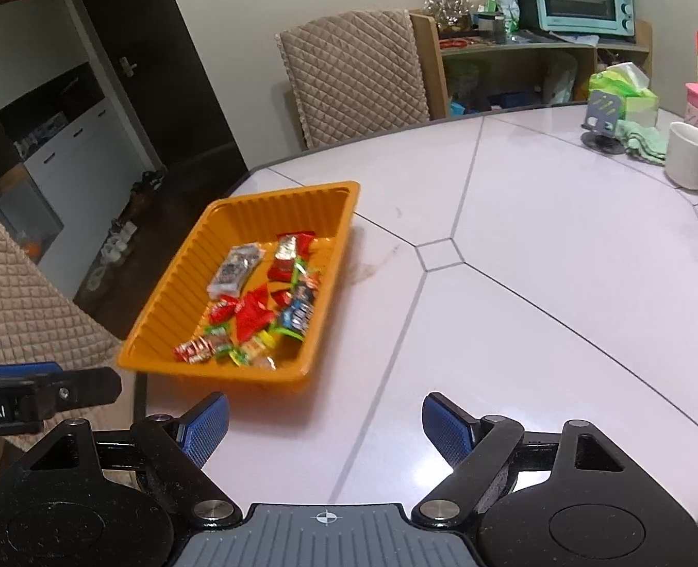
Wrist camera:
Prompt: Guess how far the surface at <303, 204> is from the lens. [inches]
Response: Looks like 18.9 inches.

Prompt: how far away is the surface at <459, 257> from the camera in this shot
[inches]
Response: 16.7 inches or so.

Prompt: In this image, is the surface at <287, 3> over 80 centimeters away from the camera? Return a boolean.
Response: True

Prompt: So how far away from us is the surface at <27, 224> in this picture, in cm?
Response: 167.7 centimeters, roughly.

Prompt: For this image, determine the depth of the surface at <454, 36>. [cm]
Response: 104.6 centimeters from the camera.

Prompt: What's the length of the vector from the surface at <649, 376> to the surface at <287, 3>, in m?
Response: Approximately 1.466 meters.

